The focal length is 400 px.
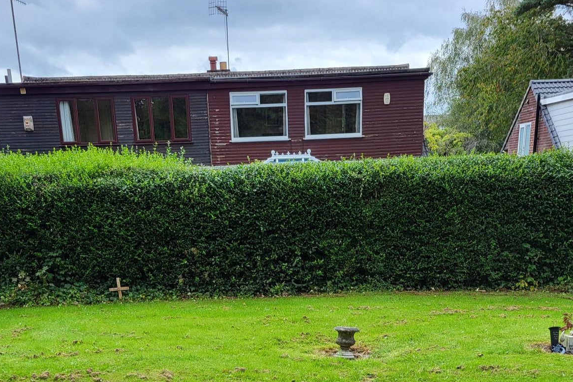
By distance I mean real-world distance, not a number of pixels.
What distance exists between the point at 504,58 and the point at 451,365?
74.6ft

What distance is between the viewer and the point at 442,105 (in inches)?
1113

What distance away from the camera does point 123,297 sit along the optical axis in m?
7.63

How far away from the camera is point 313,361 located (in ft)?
14.4

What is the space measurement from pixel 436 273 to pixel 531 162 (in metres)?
2.90

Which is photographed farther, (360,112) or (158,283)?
(360,112)

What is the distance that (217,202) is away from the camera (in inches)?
309

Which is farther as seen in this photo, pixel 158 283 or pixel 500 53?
pixel 500 53

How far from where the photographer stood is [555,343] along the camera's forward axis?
4689 mm

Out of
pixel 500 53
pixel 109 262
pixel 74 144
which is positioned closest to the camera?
pixel 109 262

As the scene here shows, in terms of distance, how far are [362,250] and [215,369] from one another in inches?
182

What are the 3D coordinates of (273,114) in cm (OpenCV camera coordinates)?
(-51, -284, 1495)

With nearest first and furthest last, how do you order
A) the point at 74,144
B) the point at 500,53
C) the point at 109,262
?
1. the point at 109,262
2. the point at 74,144
3. the point at 500,53

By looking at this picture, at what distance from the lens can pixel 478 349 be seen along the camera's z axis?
4687mm

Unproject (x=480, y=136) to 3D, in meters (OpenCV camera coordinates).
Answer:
(13.02, -3.66, 27.62)

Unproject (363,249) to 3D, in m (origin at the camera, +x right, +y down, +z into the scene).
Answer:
(1.55, 1.19, 8.08)

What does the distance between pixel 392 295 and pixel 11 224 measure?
7475 millimetres

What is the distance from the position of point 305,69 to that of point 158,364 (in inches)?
513

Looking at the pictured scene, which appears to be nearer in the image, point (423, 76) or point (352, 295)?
point (352, 295)

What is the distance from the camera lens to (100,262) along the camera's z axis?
25.1ft

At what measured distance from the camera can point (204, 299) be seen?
25.2ft

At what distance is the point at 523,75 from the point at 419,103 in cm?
1081

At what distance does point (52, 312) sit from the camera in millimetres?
6683
